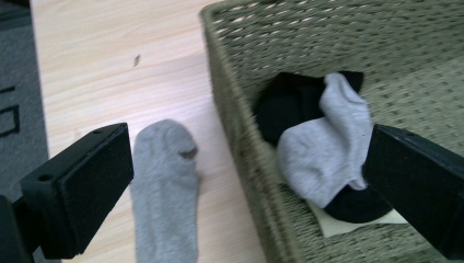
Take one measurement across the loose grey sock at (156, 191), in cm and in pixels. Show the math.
Physical size: about 6.8 cm
Edge pixels: (130, 191), (198, 191)
Size in pixels = 198 - 130 = 68 px
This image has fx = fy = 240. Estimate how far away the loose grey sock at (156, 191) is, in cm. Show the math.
Distance from the camera = focal length * physical size / size in pixels = 240 * 6.8 / 68 = 24.0 cm
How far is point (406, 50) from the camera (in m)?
0.286
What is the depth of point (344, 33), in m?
0.236
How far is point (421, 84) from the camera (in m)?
0.274
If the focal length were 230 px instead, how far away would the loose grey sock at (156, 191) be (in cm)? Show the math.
Distance from the camera = focal length * physical size / size in pixels = 230 * 6.8 / 68 = 23.0 cm
